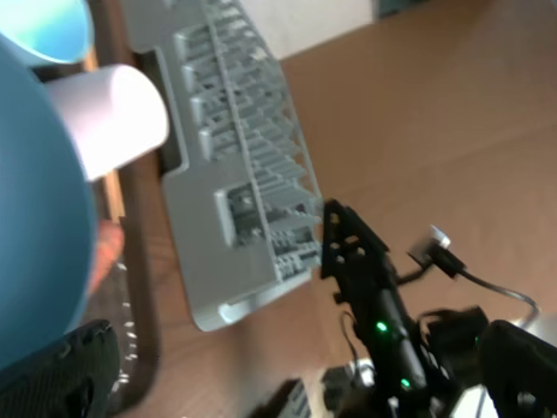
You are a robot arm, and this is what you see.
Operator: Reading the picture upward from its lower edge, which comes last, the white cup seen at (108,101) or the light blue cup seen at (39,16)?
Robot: the light blue cup
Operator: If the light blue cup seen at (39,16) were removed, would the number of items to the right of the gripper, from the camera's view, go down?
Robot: no
